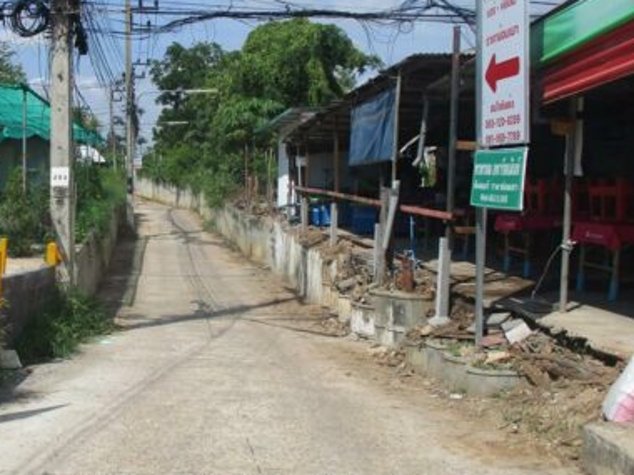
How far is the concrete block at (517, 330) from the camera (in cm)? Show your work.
Edges: (505, 339), (529, 326)
Actual size: about 26.7 cm
Size in the image = sqrt((529 - 505)^2 + (339 - 326)^2) = 27 px
Focal length: about 860 px
Depth = focal length * actual size / size in the image = 860 * 26.7 / 27 = 850.4 cm
